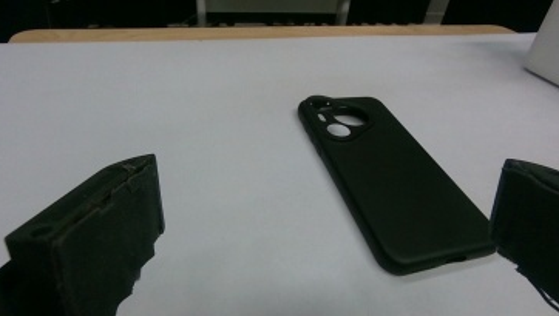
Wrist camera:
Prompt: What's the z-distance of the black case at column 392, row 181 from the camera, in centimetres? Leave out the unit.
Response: 20.9

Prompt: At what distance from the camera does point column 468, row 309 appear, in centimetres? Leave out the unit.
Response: 15.7

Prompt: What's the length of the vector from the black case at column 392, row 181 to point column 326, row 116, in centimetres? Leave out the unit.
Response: 7.7

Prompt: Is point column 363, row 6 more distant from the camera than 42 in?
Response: Yes

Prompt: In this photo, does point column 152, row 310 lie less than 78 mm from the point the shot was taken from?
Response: No

